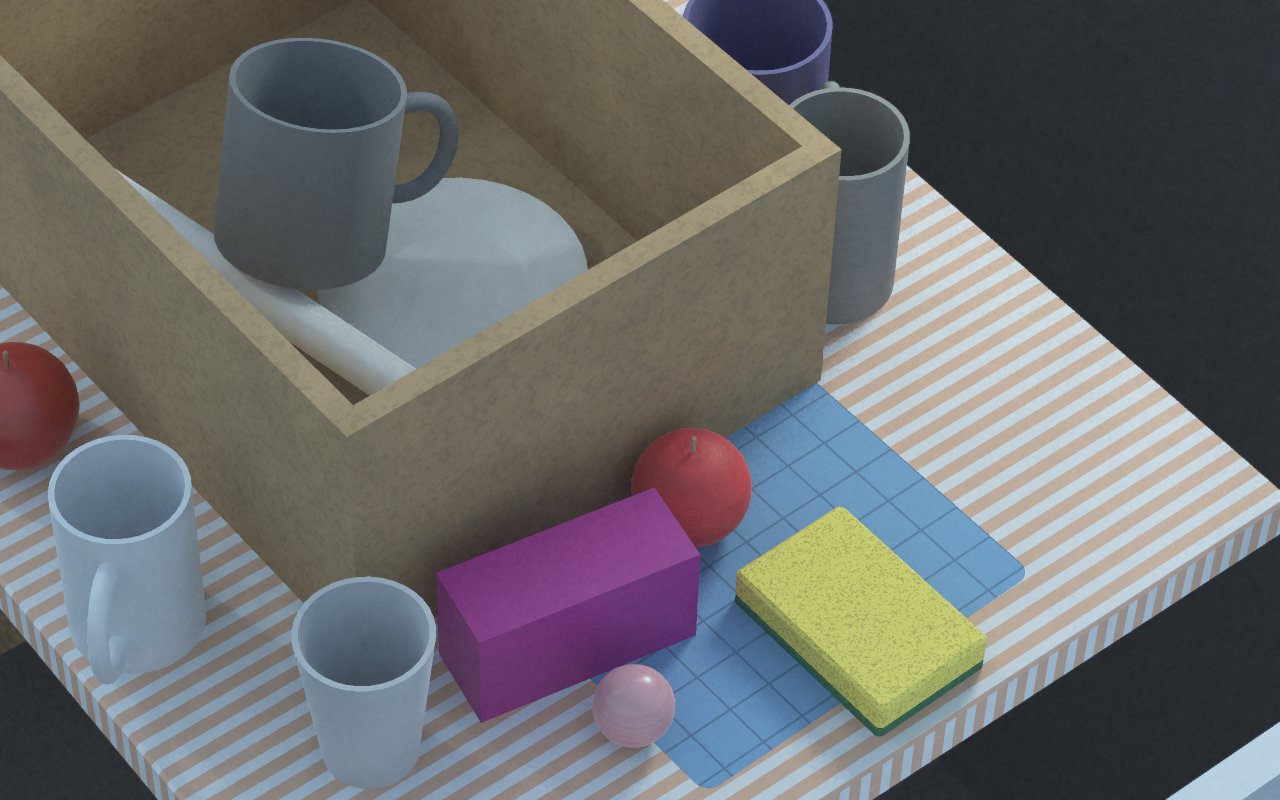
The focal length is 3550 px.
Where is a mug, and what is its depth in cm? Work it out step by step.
Position in the image: (134, 578)
Opposite edges: (110, 436), (148, 671)
Size in the image = sqrt((148 - 110)^2 + (671 - 436)^2) = 238 px
Actual size ≈ 11.8 cm
Depth = focal length * actual size / size in the image = 3550 * 11.8 / 238 = 176.0 cm
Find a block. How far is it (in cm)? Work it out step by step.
Position in the image: (567, 604)
Opposite edges: (540, 532), (598, 674)
Size in the image = sqrt((598 - 540)^2 + (674 - 532)^2) = 153 px
Actual size ≈ 7.8 cm
Depth = focal length * actual size / size in the image = 3550 * 7.8 / 153 = 181.0 cm
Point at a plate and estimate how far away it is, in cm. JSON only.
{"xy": [458, 267], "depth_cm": 190.7}
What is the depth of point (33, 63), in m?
1.91
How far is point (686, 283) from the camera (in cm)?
172.2
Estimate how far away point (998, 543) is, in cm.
179.7
